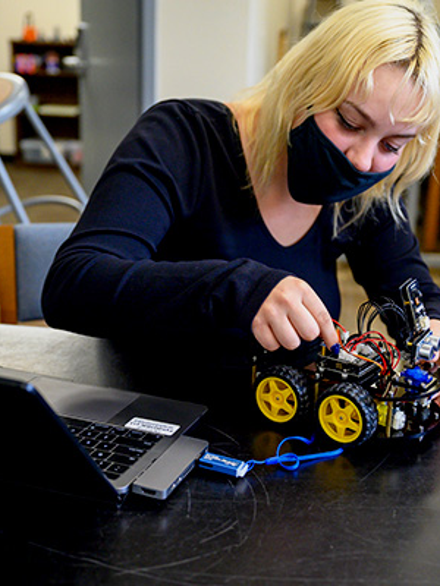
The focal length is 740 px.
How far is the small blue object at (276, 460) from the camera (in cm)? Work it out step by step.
Endpoints: (209, 471), (342, 447)
Actual span ~ 14.5 cm
Span in the image = sqrt((342 - 209)**2 + (471 - 447)**2) = 135 px
Distance = focal length * actual span / span in the image = 740 * 14.5 / 135 = 79.5 cm
